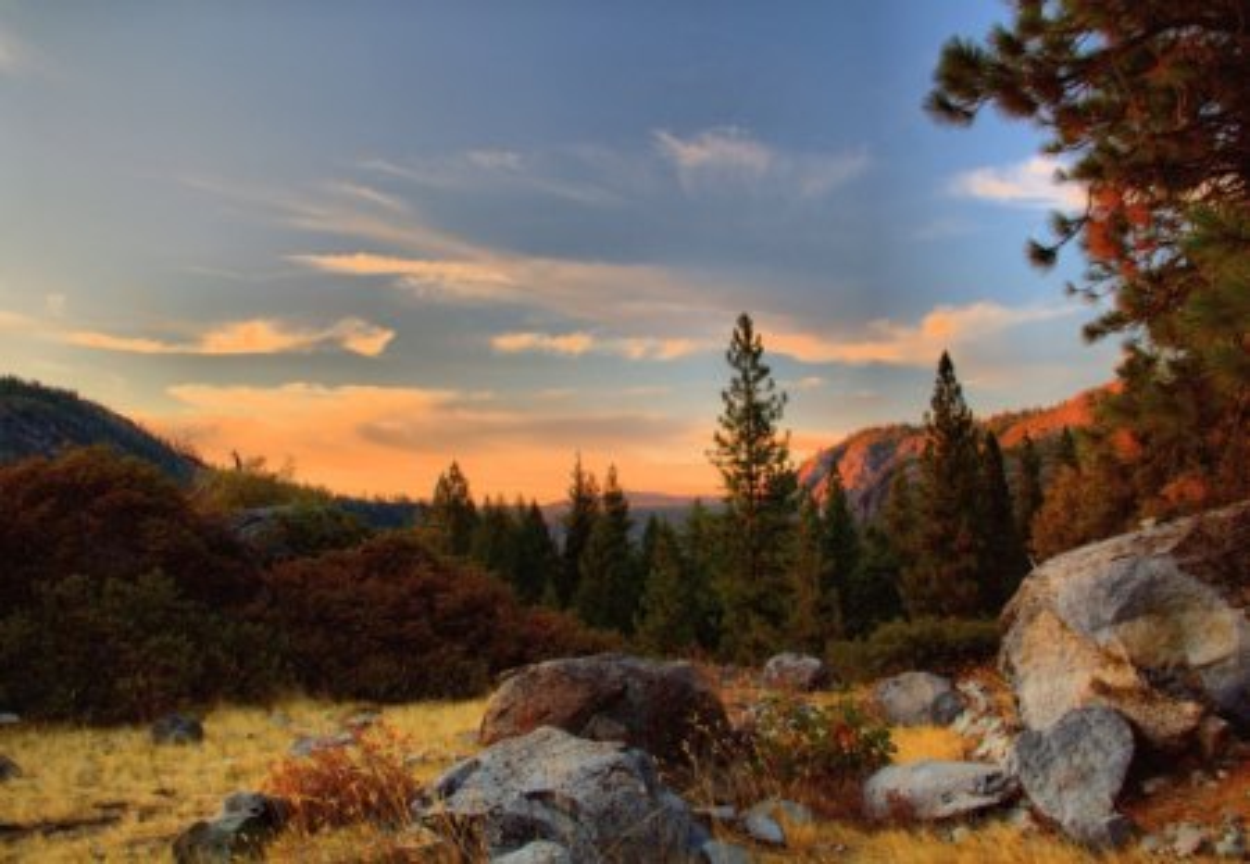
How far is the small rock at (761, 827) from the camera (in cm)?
749.6
